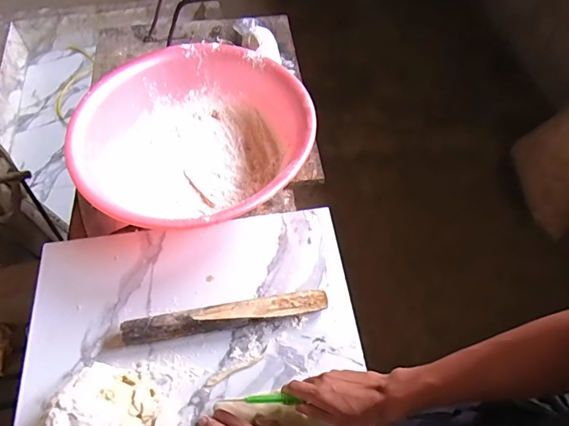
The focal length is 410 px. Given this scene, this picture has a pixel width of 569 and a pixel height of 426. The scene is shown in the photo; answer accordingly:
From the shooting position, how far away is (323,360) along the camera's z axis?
23.95 inches

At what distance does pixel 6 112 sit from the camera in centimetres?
182.8

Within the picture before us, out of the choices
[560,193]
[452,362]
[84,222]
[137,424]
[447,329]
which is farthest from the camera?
[560,193]

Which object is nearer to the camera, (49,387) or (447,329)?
(49,387)

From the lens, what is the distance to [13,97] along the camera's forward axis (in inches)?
75.70

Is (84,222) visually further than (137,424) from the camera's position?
Yes

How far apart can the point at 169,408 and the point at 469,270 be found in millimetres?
1275

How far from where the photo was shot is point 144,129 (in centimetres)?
82.8

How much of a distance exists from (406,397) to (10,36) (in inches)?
96.08

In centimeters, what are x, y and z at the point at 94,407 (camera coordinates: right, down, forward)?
(-23.8, 24.3, 51.8)

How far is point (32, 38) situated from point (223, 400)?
2279 millimetres

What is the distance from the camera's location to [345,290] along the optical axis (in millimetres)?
660

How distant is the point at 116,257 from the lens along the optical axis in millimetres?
692

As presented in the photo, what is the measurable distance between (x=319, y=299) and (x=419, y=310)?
0.948 metres

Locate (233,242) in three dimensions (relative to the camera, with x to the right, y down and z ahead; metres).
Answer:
(-0.087, 0.050, 0.706)

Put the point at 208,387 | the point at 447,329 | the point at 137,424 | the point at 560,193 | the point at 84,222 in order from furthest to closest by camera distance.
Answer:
the point at 560,193 > the point at 447,329 > the point at 84,222 > the point at 208,387 > the point at 137,424

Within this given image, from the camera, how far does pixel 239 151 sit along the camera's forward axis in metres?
0.821

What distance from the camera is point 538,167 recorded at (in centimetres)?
154.5

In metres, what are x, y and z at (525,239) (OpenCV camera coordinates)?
(0.920, 0.100, 1.585)

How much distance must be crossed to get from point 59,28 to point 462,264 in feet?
7.307

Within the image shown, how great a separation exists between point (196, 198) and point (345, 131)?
1.283 meters

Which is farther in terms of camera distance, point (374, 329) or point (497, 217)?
point (497, 217)

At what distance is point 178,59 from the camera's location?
0.816 metres
